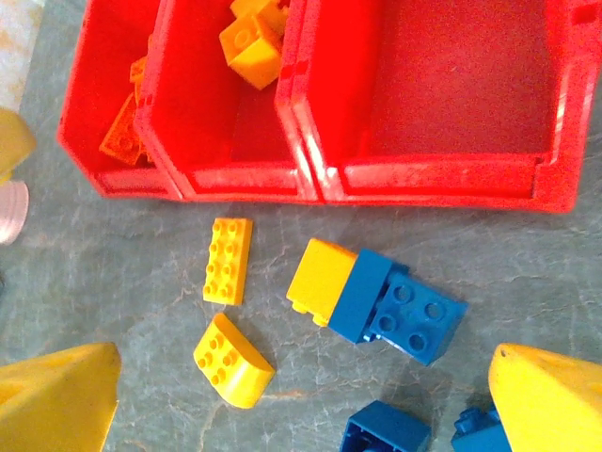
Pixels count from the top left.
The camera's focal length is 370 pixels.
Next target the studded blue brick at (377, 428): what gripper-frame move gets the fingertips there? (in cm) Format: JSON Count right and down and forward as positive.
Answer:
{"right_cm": 3.4, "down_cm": 9.0, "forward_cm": 4.4}
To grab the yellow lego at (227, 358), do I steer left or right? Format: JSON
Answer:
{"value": "left"}
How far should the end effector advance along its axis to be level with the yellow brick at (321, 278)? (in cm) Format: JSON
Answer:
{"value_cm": 10.5}
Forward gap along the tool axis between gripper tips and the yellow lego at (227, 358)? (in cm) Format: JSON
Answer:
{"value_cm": 11.3}
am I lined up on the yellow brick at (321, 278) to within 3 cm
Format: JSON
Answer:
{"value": false}
